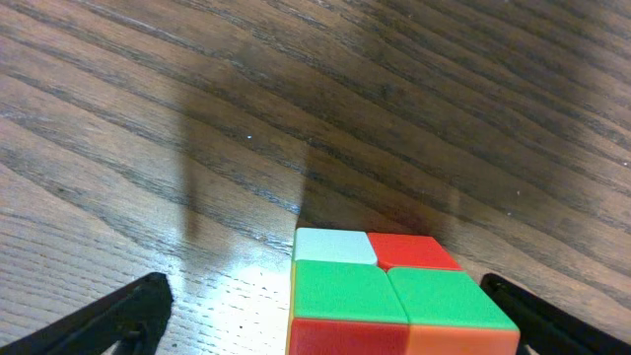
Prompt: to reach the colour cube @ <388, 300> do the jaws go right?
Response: Yes

